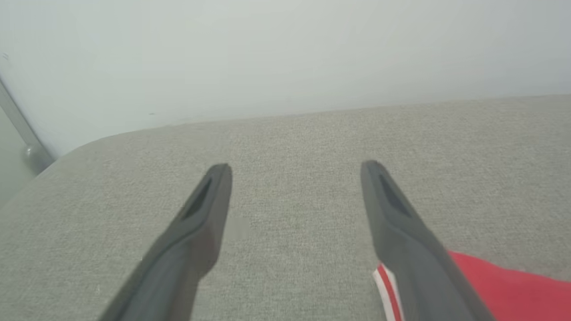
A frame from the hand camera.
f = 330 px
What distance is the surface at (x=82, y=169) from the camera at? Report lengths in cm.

40.6 centimetres from the camera.

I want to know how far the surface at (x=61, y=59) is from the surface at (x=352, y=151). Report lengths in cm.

Looks like 60.4 centimetres.

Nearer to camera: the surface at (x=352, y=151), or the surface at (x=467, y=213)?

The surface at (x=467, y=213), by the look of it.

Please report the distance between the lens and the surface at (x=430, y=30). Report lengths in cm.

51.1 centimetres or so.

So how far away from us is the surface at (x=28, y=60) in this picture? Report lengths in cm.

Depth: 64.2 centimetres.

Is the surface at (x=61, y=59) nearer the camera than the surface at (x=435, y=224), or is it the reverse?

Closer: the surface at (x=435, y=224)

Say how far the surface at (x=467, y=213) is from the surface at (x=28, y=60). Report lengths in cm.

78.3 centimetres

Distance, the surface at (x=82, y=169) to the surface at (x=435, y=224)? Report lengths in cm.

I'd say 39.3 centimetres.

